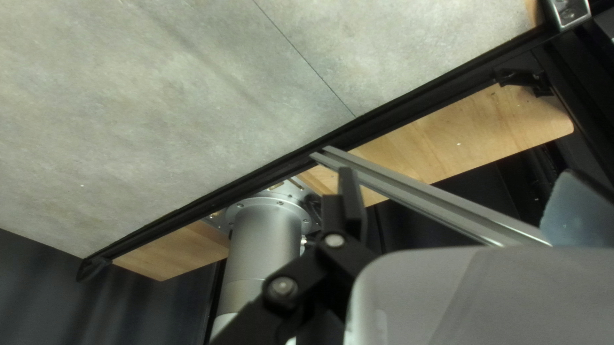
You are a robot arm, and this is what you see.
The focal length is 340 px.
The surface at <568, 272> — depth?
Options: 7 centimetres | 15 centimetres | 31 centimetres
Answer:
7 centimetres
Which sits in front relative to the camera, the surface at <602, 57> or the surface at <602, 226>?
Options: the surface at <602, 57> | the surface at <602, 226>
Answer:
the surface at <602, 226>
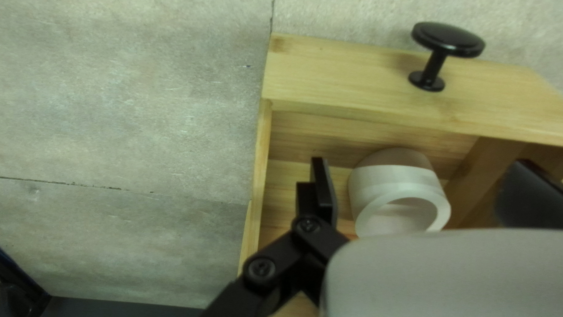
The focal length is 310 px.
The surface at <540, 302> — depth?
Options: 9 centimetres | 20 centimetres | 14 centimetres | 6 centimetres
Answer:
6 centimetres
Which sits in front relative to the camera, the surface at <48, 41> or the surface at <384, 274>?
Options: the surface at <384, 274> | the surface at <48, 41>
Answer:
the surface at <384, 274>
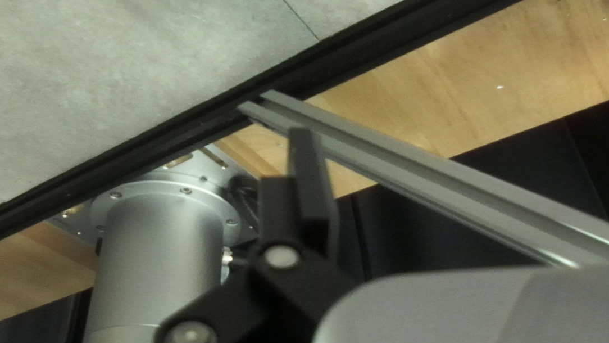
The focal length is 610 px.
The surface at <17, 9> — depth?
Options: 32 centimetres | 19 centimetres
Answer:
32 centimetres
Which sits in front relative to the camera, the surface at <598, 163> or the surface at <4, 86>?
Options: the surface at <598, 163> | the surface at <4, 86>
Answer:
the surface at <4, 86>
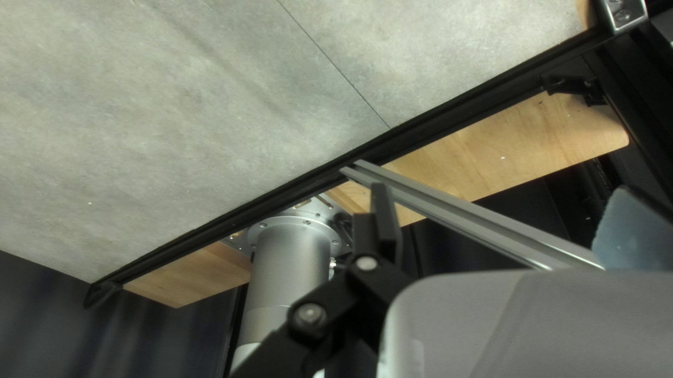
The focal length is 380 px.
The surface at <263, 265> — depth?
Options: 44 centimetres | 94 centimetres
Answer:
44 centimetres
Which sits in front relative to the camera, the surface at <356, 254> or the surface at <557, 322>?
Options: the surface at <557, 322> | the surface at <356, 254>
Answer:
the surface at <557, 322>
